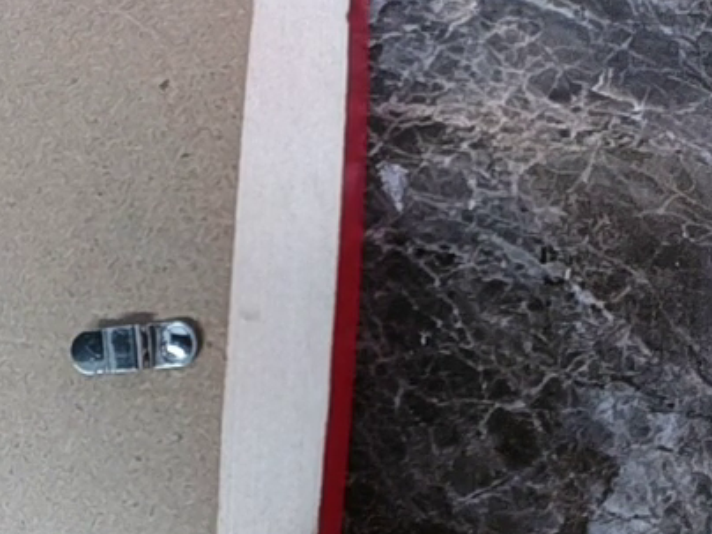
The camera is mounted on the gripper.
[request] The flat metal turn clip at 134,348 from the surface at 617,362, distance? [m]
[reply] 0.084 meters
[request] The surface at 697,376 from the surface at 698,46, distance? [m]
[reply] 0.060 meters
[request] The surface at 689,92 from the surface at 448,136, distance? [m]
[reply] 0.047 meters
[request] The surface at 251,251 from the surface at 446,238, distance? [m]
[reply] 0.033 meters
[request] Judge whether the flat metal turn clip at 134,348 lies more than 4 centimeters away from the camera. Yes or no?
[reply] Yes
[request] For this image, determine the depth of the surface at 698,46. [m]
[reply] 0.098 meters
